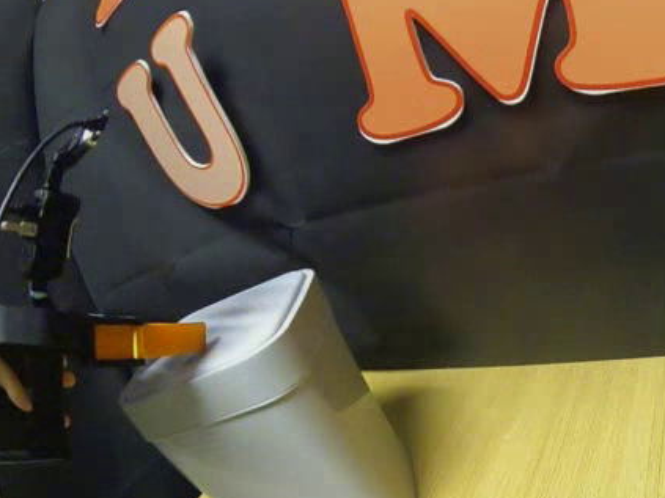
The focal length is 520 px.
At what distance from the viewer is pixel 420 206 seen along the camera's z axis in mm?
560

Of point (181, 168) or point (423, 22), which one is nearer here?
point (423, 22)

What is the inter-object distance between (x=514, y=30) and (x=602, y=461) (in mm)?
507

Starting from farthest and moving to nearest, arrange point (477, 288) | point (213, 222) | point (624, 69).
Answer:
point (213, 222) > point (477, 288) > point (624, 69)

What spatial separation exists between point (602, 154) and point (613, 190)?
4.5 centimetres

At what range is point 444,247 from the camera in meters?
0.579

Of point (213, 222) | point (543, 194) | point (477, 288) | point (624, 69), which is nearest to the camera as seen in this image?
point (624, 69)

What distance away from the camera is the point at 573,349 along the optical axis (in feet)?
1.903

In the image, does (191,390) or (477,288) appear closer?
(191,390)

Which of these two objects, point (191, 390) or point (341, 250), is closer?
point (191, 390)

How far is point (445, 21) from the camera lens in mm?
428

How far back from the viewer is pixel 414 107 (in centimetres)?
49.4

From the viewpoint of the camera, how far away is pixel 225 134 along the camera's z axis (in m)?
0.624

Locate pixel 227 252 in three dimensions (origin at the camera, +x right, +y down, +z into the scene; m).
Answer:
(-0.169, 0.001, 0.785)

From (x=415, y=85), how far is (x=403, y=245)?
0.220 meters

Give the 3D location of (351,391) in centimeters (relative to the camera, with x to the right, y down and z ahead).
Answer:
(1.3, 16.4, 51.3)

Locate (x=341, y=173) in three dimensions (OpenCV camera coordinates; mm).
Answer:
(7, -96, 588)

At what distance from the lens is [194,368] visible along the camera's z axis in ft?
1.377

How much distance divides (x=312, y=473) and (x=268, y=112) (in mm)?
438

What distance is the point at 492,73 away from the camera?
432 millimetres

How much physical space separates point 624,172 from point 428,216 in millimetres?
224

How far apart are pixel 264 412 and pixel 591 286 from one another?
38.3 centimetres

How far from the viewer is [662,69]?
345 millimetres
